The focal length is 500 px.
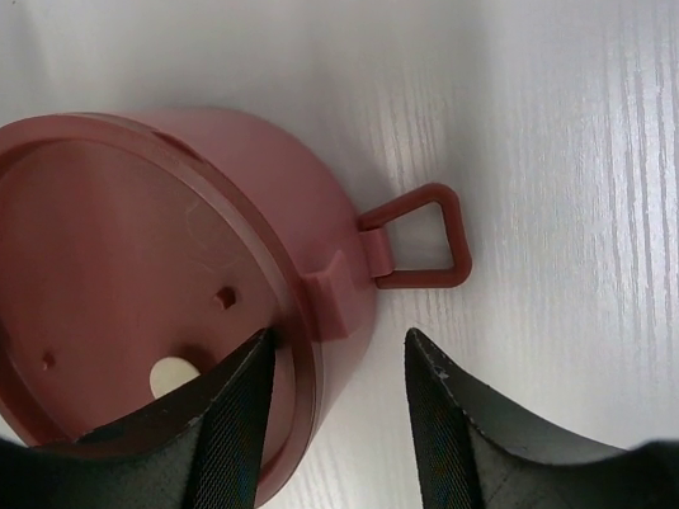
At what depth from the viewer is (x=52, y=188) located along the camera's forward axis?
159 mm

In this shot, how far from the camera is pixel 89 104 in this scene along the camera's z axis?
0.223 meters

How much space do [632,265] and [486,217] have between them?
5.2 centimetres

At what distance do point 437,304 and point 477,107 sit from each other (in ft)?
0.245

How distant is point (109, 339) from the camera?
0.172 m

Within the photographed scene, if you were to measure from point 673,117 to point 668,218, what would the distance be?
3.2 cm

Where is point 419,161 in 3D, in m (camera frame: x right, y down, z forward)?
(0.029, -0.034, 0.182)

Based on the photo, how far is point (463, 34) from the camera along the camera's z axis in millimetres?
165

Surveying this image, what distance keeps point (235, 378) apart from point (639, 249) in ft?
0.461

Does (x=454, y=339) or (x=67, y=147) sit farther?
(x=454, y=339)

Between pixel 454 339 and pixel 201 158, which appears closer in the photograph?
pixel 201 158

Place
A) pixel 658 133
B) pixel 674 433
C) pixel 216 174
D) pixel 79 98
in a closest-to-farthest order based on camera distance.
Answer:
1. pixel 216 174
2. pixel 658 133
3. pixel 674 433
4. pixel 79 98

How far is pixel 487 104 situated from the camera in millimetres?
168

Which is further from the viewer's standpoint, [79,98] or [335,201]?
[79,98]

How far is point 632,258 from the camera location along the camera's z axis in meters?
0.166

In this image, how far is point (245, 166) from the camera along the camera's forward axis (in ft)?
0.478

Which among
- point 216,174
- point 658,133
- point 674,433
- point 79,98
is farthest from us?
point 79,98

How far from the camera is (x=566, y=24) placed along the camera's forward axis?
15.4 cm

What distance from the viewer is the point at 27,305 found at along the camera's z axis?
7.18 inches

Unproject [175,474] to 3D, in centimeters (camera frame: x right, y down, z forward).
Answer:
(-2.0, 2.7, 6.1)

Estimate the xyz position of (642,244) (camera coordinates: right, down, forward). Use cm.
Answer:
(10.2, -0.3, 16.4)

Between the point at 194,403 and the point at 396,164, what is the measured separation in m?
0.122

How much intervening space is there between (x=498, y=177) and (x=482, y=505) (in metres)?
0.131
